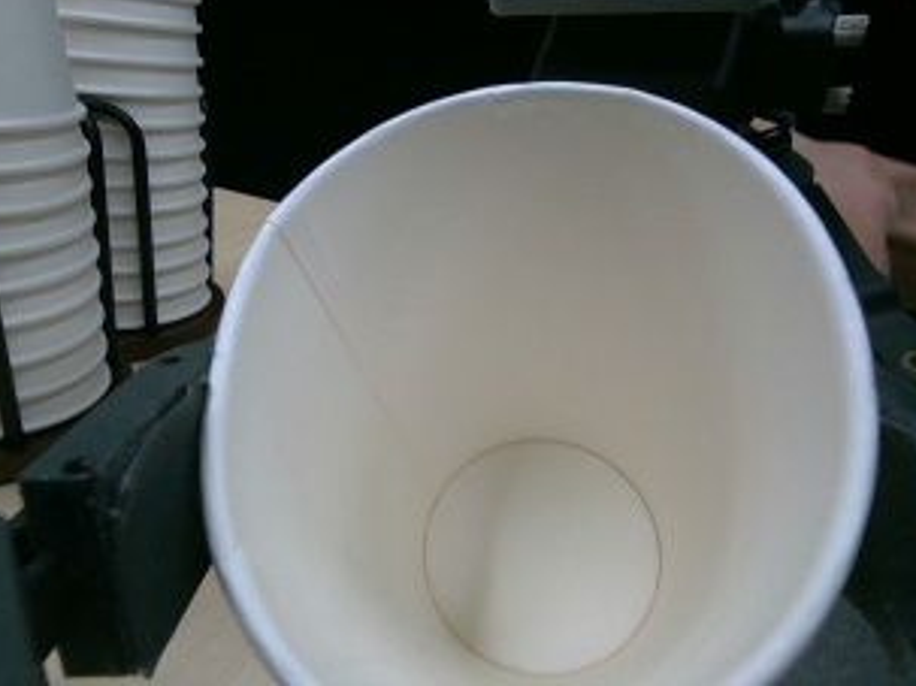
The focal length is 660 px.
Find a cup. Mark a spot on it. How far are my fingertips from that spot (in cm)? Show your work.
Where the fingertips would meet: pixel (503, 367), depth ≈ 11.4 cm
Cup: pixel (533, 336), depth ≈ 11.5 cm
Forward = object depth - fingertip depth = 11.5 - 11.4 = 0.1 cm
Right of the fingertips ≈ 0.5 cm
Down from the fingertips ≈ -0.5 cm
Distance = sqrt(forward^2 + right^2 + down^2) = sqrt(0.1^2 + 0.5^2 + (-0.5)^2) = 0.7 cm
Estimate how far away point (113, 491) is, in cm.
6.2
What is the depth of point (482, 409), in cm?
13.0
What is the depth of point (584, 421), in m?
0.125
